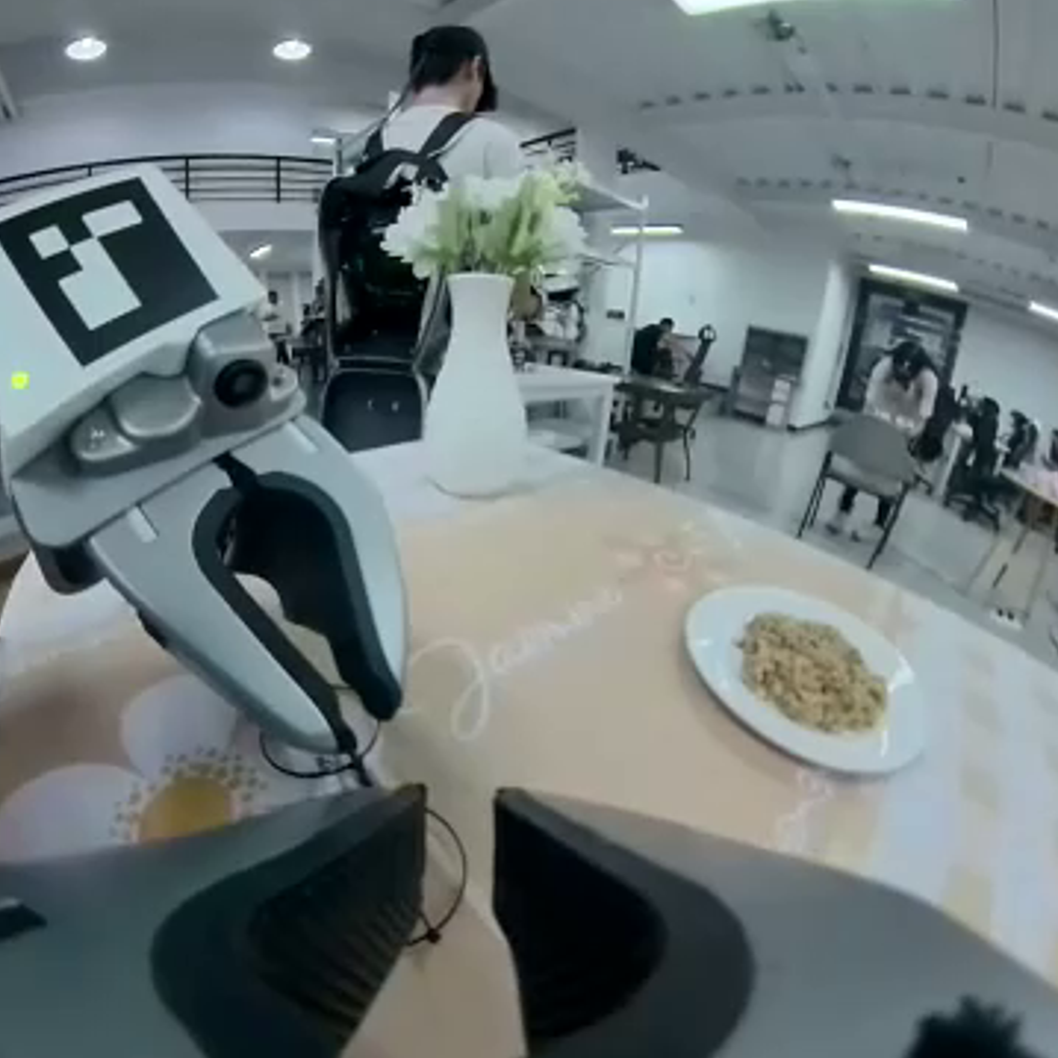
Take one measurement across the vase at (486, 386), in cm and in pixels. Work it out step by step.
Real span ≈ 7.6 cm
Opposite edges: (437, 386), (517, 386)
Span in pixels = 517 - 437 = 80 px
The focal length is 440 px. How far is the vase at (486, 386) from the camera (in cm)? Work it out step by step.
Distance = focal length · real span / span in pixels = 440 · 7.6 / 80 = 41.8 cm
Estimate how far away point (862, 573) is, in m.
0.33
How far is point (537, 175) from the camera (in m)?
0.30
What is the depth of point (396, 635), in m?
0.15
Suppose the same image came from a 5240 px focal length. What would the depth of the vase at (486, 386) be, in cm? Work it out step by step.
Distance = focal length · real span / span in pixels = 5240 · 7.6 / 80 = 497.8 cm
